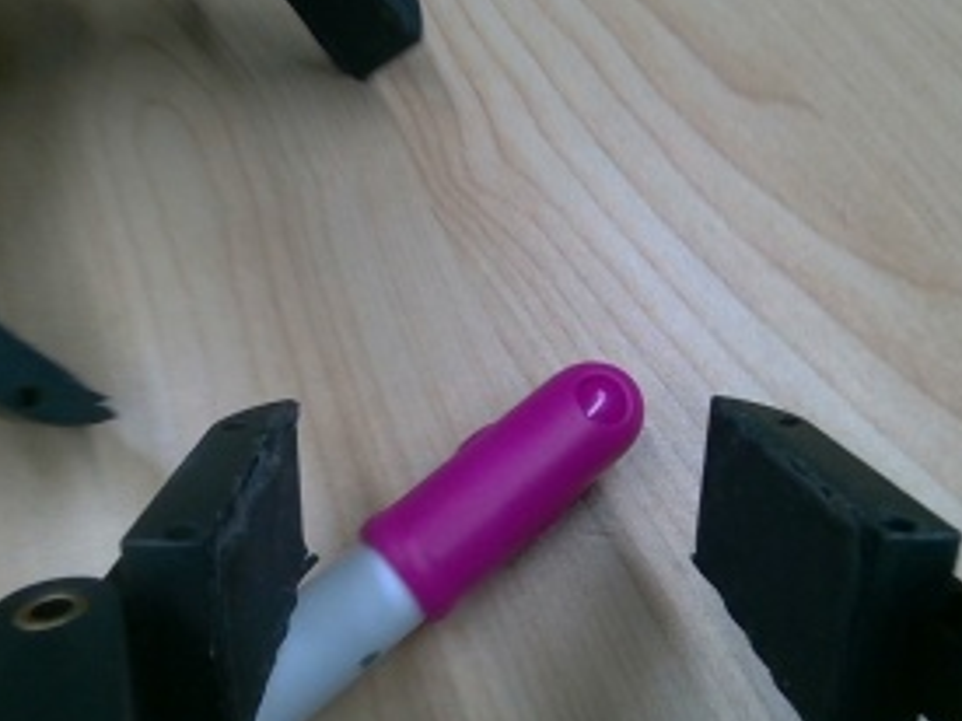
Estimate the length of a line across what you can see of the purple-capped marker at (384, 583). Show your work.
Physical size: about 1.3 cm
Opposite edges: (358, 550), (417, 624)
Apparent size = sqrt((417 - 358)^2 + (624 - 550)^2) = 95 px
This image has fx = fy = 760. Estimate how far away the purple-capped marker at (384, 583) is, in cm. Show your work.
Depth = focal length * physical size / apparent size = 760 * 1.3 / 95 = 10.4 cm
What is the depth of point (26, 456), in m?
0.124
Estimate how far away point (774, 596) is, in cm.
7.8
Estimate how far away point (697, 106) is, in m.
0.160
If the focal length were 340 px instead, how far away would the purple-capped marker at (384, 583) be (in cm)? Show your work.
Depth = focal length * physical size / apparent size = 340 * 1.3 / 95 = 4.7 cm
